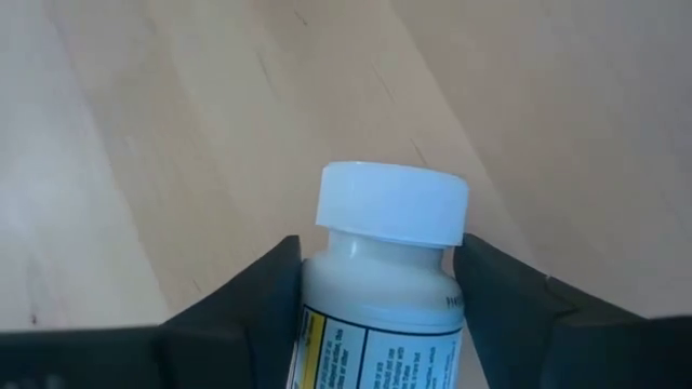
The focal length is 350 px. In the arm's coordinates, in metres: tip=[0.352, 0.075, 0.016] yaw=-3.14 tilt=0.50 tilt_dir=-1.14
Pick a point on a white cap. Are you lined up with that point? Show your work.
White cap: pixel (391, 203)
Going straight down, the gripper lands at: (379, 254)
Error right in the image: about 0.006 m
Error up in the image: about 0.014 m
Image right, in the arm's axes = (cos(yaw), sin(yaw)) = (cos(-3.14), sin(-3.14)) = (-1.000, -0.002)
Image up, in the arm's axes = (-sin(yaw), cos(yaw)) = (0.002, -1.000)
Move = error right * image right + error up * image up = 0.006 * (-1.000, -0.002) + 0.014 * (0.002, -1.000) = (-0.006, -0.014) m
New position = tip + move = (0.352, 0.075) + (-0.006, -0.014) = (0.346, 0.061) m
Distance to move = sqrt((-0.006)^2 + (-0.014)^2) = 0.015 m
Lined up (within 0.02 m)? 0.015 < 0.02, so yes
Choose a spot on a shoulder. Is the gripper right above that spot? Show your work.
Shoulder: pixel (377, 275)
Going straight down, the gripper lands at: (379, 254)
Error right in the image: about 0.002 m
Error up in the image: about -0.003 m
Image right, in the arm's axes = (cos(yaw), sin(yaw)) = (cos(-3.14), sin(-3.14)) = (-1.000, -0.002)
Image up, in the arm's axes = (-sin(yaw), cos(yaw)) = (0.002, -1.000)
Move = error right * image right + error up * image up = 0.002 * (-1.000, -0.002) + (-0.003) * (0.002, -1.000) = (-0.002, 0.003) m
New position = tip + move = (0.352, 0.075) + (-0.002, 0.003) = (0.350, 0.078) m
Distance to move = sqrt((-0.002)^2 + 0.003^2) = 0.004 m
Lined up (within 0.02 m)? 0.004 < 0.02, so yes
